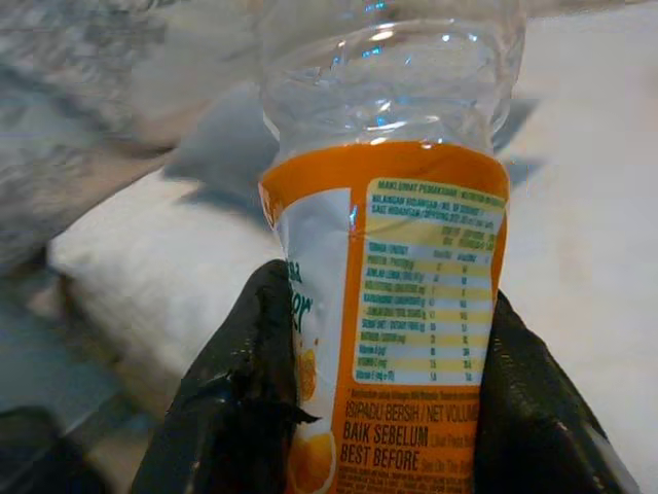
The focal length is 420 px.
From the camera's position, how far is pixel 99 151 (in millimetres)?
758

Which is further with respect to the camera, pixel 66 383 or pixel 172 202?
pixel 66 383

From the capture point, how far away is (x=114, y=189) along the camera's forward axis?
74.8 centimetres

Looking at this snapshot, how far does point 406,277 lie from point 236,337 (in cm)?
2.8

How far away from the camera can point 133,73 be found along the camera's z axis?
2.536 feet

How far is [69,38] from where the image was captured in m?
0.703

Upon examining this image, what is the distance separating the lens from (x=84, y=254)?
0.615m

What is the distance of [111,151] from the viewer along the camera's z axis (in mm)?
770

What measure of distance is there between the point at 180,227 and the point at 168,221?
1.51 inches

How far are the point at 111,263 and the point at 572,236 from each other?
0.555 metres

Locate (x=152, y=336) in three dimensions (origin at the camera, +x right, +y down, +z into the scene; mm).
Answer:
(-195, 105, 474)

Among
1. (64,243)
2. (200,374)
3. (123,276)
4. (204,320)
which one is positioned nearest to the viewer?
(200,374)

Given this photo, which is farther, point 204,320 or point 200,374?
point 204,320

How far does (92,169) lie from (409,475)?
0.824 m

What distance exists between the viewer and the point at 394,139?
0.212 feet

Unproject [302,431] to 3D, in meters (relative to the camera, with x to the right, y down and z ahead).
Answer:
(-0.004, 0.029, 0.066)

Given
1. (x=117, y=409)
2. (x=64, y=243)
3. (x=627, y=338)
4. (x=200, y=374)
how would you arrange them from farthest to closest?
(x=117, y=409)
(x=64, y=243)
(x=627, y=338)
(x=200, y=374)

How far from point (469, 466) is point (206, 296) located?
1.375 feet

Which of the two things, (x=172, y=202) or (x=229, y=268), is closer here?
(x=229, y=268)

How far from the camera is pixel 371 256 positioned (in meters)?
0.064

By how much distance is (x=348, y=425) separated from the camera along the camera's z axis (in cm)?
6.3

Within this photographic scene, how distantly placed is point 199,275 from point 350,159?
1.457ft

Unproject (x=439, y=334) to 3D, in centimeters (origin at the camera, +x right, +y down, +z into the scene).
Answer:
(1.7, 1.4, 6.4)
